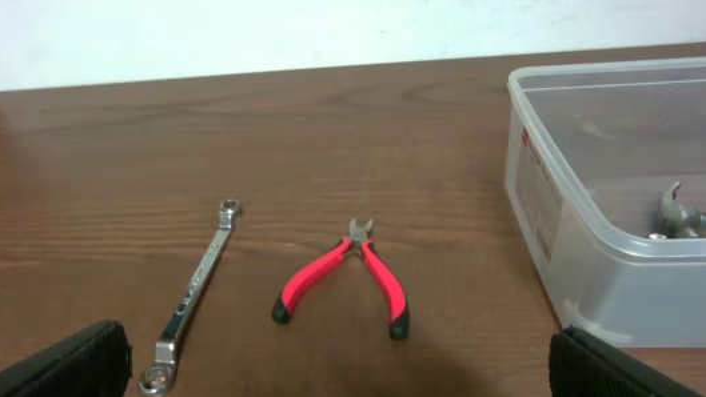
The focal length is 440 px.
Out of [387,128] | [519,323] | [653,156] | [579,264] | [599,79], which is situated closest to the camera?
[579,264]

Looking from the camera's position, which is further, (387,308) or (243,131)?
(243,131)

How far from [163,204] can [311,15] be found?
318mm

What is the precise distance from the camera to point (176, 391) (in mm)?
252

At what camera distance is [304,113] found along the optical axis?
50.1 centimetres

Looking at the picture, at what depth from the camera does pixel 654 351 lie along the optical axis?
10.13 inches

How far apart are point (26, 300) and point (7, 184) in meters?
0.187

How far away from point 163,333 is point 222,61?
16.84 inches

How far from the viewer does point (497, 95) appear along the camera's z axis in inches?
20.06

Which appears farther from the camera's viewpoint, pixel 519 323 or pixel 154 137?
pixel 154 137

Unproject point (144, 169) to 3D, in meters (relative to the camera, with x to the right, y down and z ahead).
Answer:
(-0.212, -0.029, 0.433)

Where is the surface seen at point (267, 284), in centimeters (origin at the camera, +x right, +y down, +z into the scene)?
(-6.2, 6.2, 31.0)

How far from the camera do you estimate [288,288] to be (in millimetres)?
288

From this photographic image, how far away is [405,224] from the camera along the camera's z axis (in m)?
0.351

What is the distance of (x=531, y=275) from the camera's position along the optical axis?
0.305 metres

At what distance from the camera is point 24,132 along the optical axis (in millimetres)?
514

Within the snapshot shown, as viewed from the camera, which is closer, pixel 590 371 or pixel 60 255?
pixel 590 371

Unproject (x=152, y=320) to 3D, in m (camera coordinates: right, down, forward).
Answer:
(-0.137, 0.083, 0.291)

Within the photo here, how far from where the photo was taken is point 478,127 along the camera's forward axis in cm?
45.7

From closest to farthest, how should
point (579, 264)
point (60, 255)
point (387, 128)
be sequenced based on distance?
point (579, 264) < point (60, 255) < point (387, 128)

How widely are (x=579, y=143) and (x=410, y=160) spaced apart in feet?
0.472

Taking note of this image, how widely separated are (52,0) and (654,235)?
0.701 m

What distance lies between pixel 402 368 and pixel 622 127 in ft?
0.856
